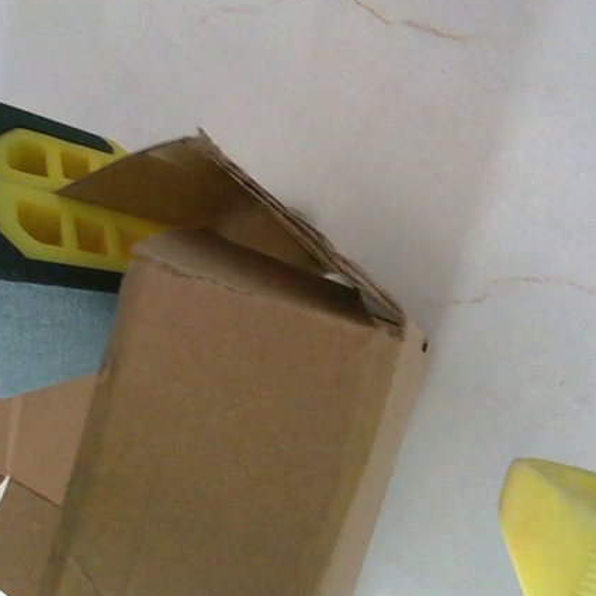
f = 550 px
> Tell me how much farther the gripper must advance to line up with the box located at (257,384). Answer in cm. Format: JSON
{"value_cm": 0.9}
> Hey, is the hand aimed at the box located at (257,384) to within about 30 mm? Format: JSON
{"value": true}
